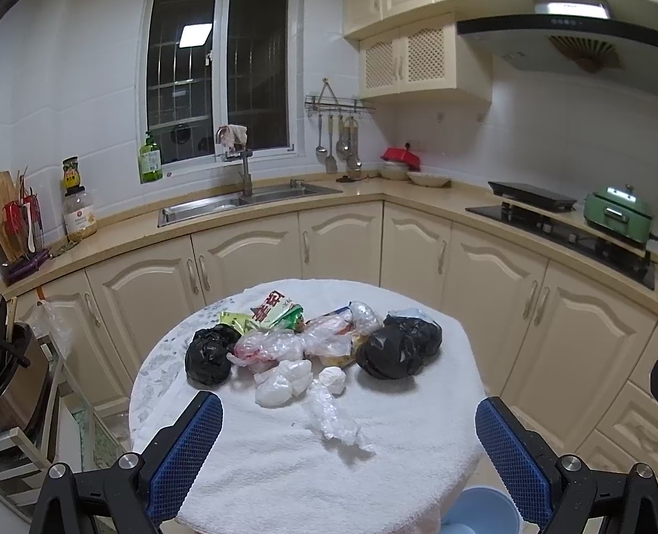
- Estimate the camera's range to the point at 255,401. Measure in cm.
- 39.3 cm.
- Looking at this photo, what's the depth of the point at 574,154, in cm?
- 95.2 cm.
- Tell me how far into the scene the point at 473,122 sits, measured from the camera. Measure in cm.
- 138.3 cm.
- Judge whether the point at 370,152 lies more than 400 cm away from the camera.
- No.
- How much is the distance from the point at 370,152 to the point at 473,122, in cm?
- 70.6 cm.
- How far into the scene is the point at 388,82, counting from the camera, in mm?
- 1472 mm.
